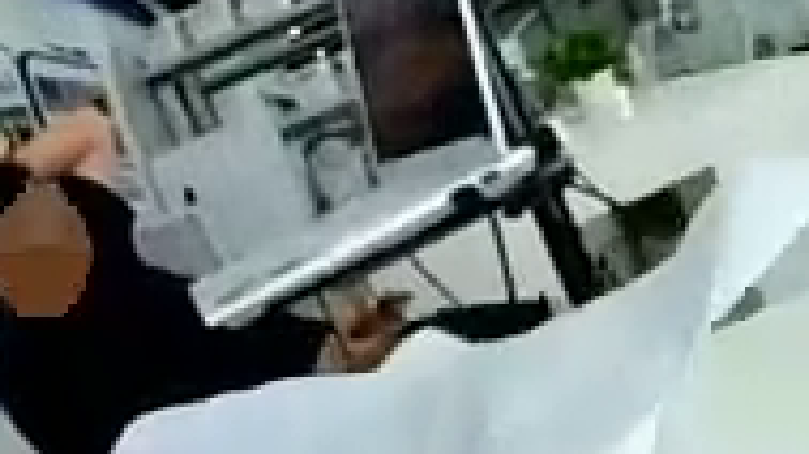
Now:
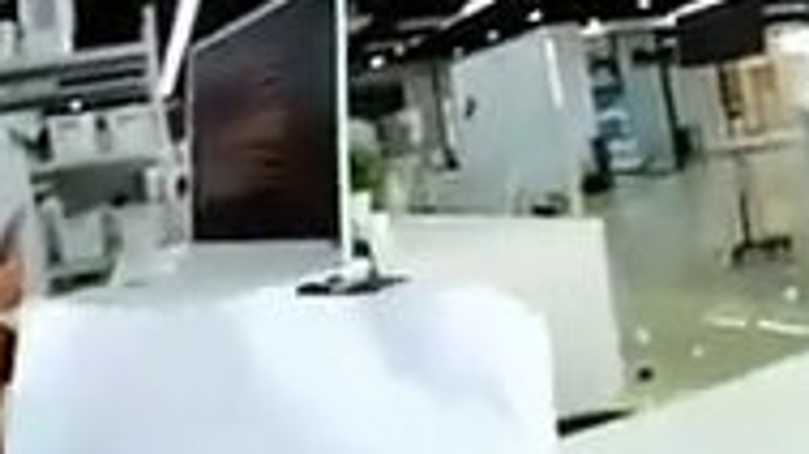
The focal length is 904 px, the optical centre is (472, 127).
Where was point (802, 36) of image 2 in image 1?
out of view
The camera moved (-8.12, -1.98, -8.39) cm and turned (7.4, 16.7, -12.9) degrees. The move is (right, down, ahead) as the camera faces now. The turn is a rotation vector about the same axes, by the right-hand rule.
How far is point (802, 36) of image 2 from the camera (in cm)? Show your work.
Match in image 1: out of view, so can't triangulate
Depth ≈ 524.2 cm
